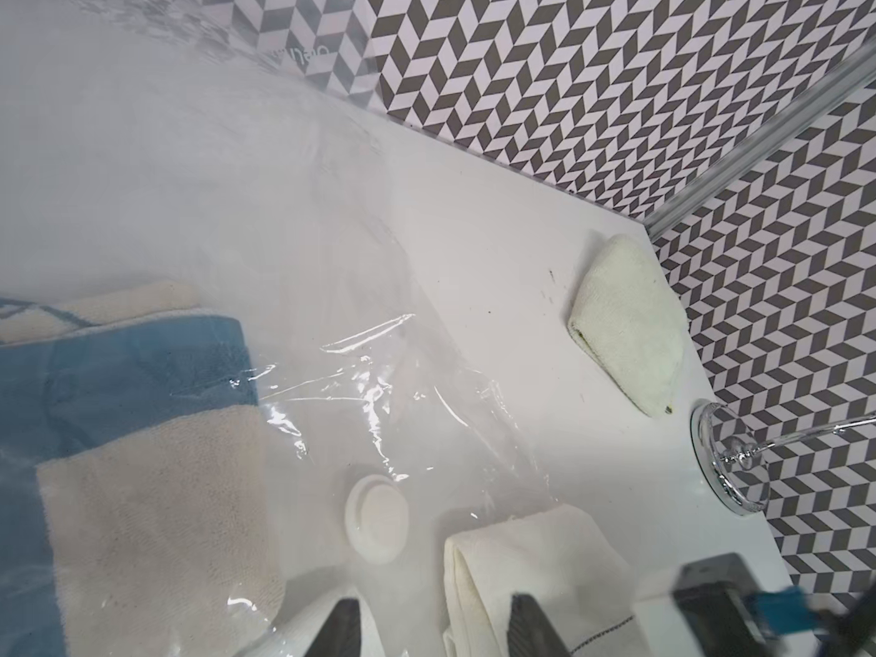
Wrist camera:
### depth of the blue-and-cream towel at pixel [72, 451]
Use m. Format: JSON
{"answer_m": 0.20}

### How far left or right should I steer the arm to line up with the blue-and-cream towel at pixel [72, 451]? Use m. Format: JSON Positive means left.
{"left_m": 0.16}

